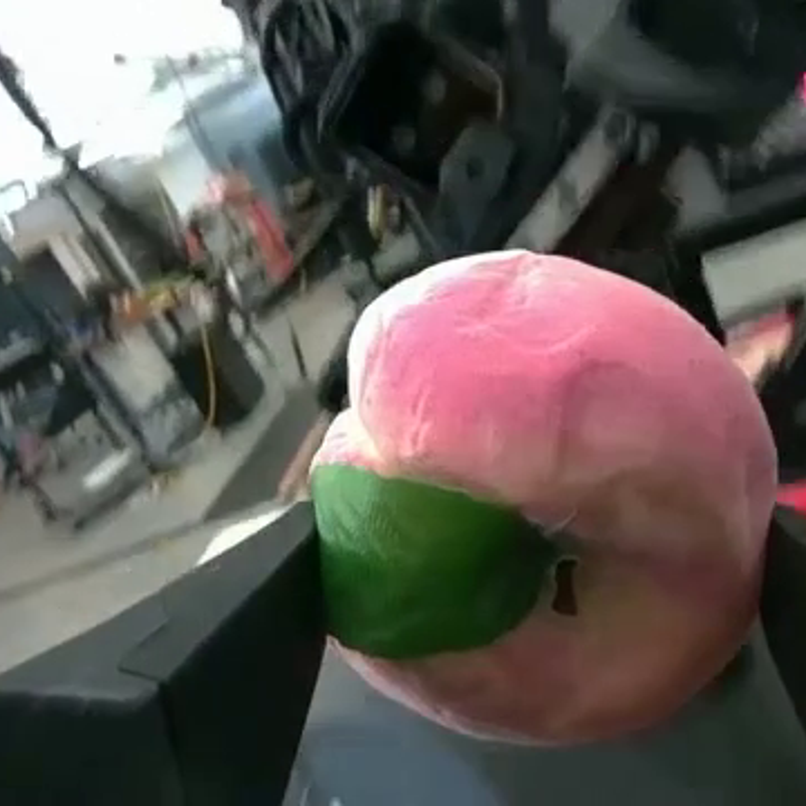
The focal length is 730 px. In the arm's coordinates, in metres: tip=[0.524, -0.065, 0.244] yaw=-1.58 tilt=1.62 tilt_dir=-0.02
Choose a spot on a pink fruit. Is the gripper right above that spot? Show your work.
Pink fruit: pixel (554, 399)
Spot straight below the gripper: (546, 536)
Offset right in the image ≈ 0.009 m
Offset up in the image ≈ -0.017 m (measured parallel to the ground, though from here the point appears above the landing spot)
Image right, in the arm's axes = (cos(yaw), sin(yaw)) = (cos(-1.58), sin(-1.58)) = (-0.009, -1.000)
Image up, in the arm's axes = (-sin(yaw), cos(yaw)) = (1.000, -0.009)
Move = offset right * image right + offset up * image up = 0.009 * (-0.009, -1.000) + (-0.017) * (1.000, -0.009) = (-0.017, -0.009) m
New position = tip + move = (0.524, -0.065) + (-0.017, -0.009) = (0.507, -0.074) m
Length of the move = sqrt((-0.017)^2 + (-0.009)^2) = 0.019 m
Lined up (within 0.02 m)? 0.019 < 0.02, so yes
